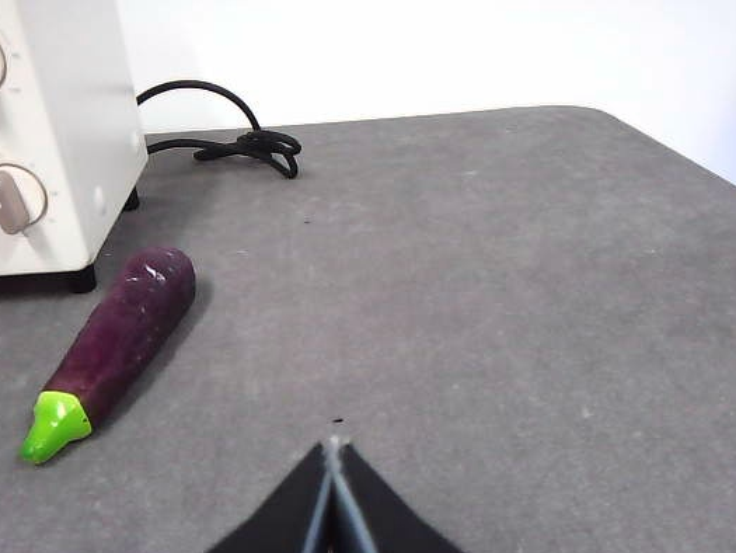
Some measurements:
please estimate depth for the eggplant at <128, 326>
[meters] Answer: 0.335 meters.
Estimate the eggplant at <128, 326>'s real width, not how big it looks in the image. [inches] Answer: 1.4 inches.
